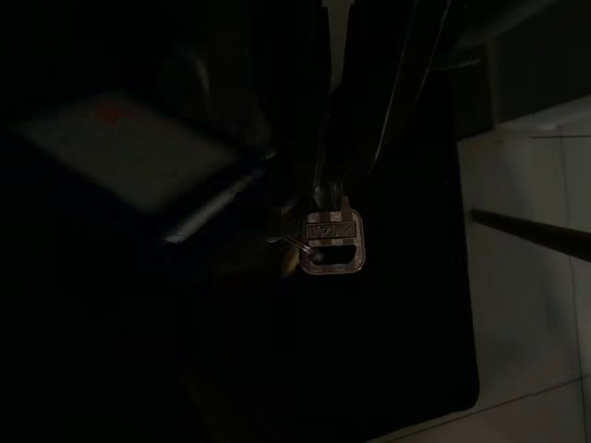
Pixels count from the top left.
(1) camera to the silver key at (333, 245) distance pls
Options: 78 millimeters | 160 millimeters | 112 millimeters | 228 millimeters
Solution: 112 millimeters
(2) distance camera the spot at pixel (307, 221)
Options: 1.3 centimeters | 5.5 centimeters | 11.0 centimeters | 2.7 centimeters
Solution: 11.0 centimeters
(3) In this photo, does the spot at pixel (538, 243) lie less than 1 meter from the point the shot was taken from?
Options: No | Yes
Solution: Yes
